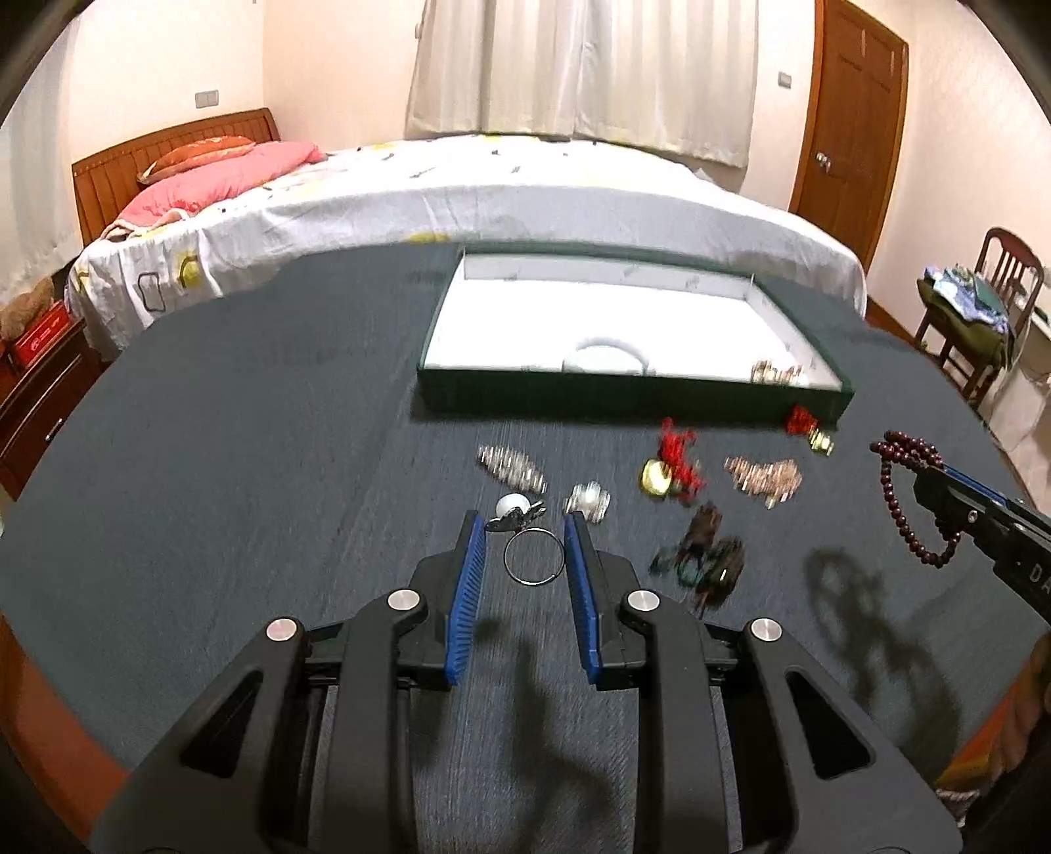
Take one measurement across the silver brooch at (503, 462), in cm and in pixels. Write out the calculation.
Actual span ≈ 4.5 cm
Edge pixels: (479, 448), (547, 488)
Span in pixels = sqrt((547 - 479)^2 + (488 - 448)^2) = 79 px
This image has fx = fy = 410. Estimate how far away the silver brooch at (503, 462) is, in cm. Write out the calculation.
Distance from the camera = focal length * actual span / span in pixels = 410 * 4.5 / 79 = 23.4 cm
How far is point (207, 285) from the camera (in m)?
0.596
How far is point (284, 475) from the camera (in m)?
0.208
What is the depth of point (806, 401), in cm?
24.5
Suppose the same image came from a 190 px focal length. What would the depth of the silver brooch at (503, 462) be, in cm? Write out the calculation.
Distance from the camera = focal length * actual span / span in pixels = 190 * 4.5 / 79 = 10.8 cm
